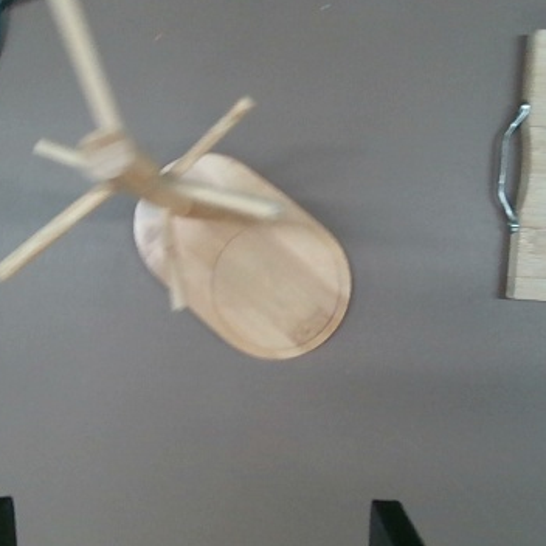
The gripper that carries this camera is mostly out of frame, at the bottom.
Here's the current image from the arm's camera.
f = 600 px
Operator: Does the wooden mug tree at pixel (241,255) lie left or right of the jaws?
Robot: Right
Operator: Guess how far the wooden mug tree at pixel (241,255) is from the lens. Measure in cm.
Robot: Around 55.4 cm
